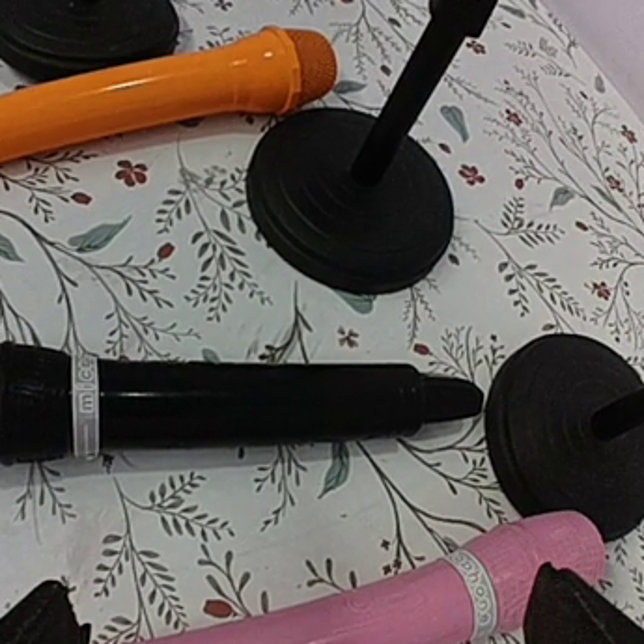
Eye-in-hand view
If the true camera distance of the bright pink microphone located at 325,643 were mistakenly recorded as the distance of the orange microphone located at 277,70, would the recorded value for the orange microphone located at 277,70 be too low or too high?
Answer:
Too low.
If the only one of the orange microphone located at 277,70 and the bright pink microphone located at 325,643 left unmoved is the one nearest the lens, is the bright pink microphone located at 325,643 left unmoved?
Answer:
Yes.
